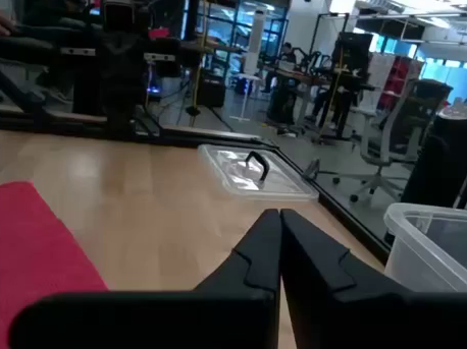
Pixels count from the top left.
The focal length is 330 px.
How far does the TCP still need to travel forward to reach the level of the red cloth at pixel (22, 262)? Around 17.3 cm to go.
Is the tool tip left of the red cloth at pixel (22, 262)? No.
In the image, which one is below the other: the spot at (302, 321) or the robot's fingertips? In the image, the spot at (302, 321) is below the robot's fingertips.
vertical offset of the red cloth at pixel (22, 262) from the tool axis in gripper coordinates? It's 14.5 cm down in the gripper's frame.
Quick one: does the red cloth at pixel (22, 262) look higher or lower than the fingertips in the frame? The red cloth at pixel (22, 262) is lower in the frame.
